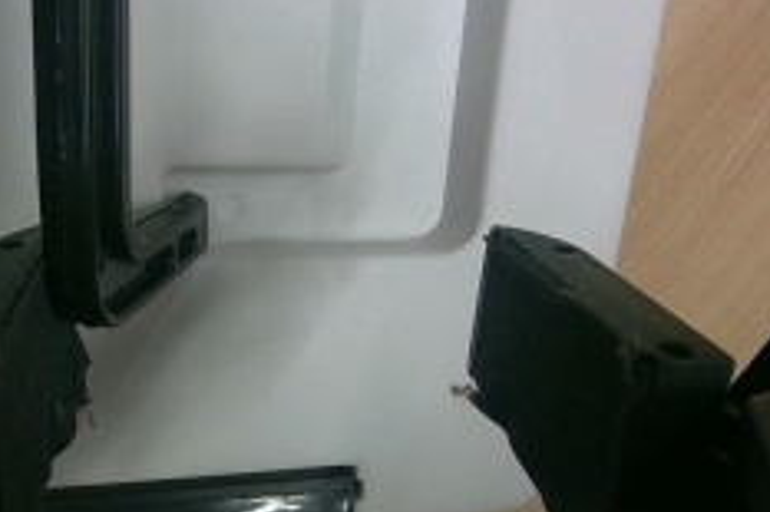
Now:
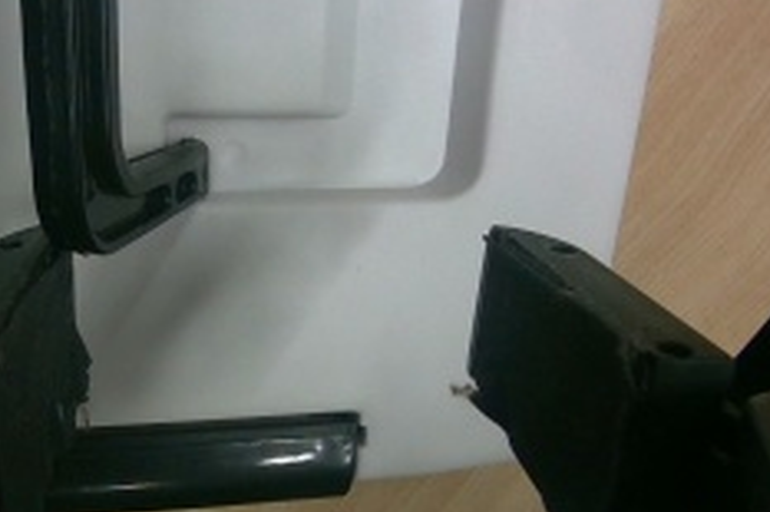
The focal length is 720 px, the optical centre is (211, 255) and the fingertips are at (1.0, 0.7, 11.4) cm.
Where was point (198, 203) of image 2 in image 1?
[198, 259]
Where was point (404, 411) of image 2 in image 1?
[400, 460]
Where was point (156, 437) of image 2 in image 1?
[150, 493]
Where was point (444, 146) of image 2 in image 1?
[442, 197]
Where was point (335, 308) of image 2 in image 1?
[334, 363]
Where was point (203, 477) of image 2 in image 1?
out of view
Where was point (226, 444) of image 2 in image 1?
[221, 498]
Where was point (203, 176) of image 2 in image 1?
[202, 232]
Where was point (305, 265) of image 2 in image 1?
[304, 318]
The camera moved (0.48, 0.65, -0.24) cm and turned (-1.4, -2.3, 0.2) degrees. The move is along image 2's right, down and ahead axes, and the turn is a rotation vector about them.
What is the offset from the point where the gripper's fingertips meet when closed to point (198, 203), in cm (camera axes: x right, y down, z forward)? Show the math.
Same point in image 1: (198, 259)
Lens distortion: small
Without the rotation = (198, 259) rotated by (1.4, 2.3, -0.2) degrees = (227, 241)
Shift in y = 241 - 203 = 38 px
Pixels from centre = 241 - 255 = -14 px
Depth = (focal length · move down - pixels from centre · move ahead) / shift = (720 · 0.65 - (-14) · (-0.24)) / 38 = (468 - 3.36) / 38 = 464.64 / 38 = 12.2 cm
Right of the camera = (x - centre x) · depth / focal length = (198 - 211) · 12.2 / 720 = -0.2 cm
Down from the camera = (y - centre y) · depth / focal length = (203 - 255) · 12.2 / 720 = -0.9 cm
Offset = (right, down, depth) - fingertips = (-0.2, -0.9, 12.2) - (1.0, 0.7, 11.4) = (-1.2, -1.6, 0.8) cm
Is that point where the fingertips would close? maybe
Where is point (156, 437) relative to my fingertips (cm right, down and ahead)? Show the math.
Same point in image 1: (150, 493)
Lens distortion: small
Without the rotation = (150, 493) rotated by (1.4, 2.3, -0.2) degrees = (180, 473)
Shift in y = 473 - 437 = 36 px
Pixels from centre = 473 - 255 = 218 px
Depth = (focal length · move down - pixels from centre · move ahead) / shift = (720 · 0.65 - 218 · (-0.24)) / 36 = (468 - (-52.32)) / 36 = 520.32 / 36 = 14.5 cm
Right of the camera = (x - centre x) · depth / focal length = (156 - 211) · 14.5 / 720 = -1.1 cm
Down from the camera = (y - centre y) · depth / focal length = (437 - 255) · 14.5 / 720 = 3.7 cm
Offset = (right, down, depth) - fingertips = (-1.1, 3.7, 14.5) - (1.0, 0.7, 11.4) = (-2.1, 3.0, 3.1) cm
Is that point where the fingertips would close? no
